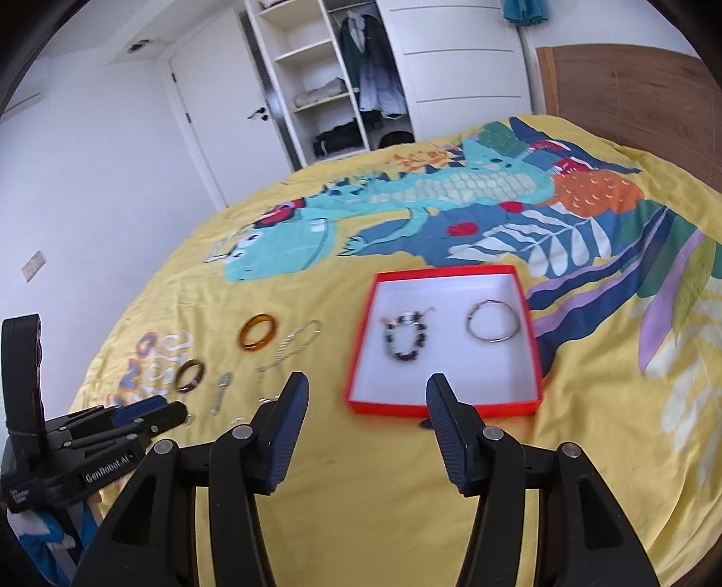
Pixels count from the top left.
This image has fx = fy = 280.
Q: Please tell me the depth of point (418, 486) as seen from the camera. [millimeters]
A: Maybe 223 millimeters.
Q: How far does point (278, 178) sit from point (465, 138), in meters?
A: About 1.523 meters, straight-line.
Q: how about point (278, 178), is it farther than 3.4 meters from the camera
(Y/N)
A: N
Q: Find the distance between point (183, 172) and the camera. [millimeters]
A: Point (183, 172) sits about 1796 millimeters away.
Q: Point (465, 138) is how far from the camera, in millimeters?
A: Roughly 941 millimeters from the viewpoint.
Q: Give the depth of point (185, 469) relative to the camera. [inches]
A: The camera is 2.4 inches from point (185, 469).
